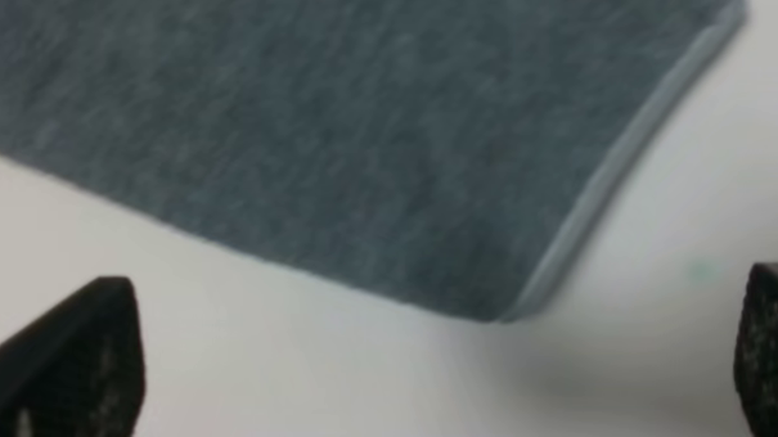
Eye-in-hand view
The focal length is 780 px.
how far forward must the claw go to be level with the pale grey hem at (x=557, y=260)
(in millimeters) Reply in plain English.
About 127 millimetres along the axis.
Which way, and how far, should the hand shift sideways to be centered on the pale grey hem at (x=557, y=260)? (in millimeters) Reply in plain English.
Roughly 51 millimetres right for the pale grey hem at (x=557, y=260).
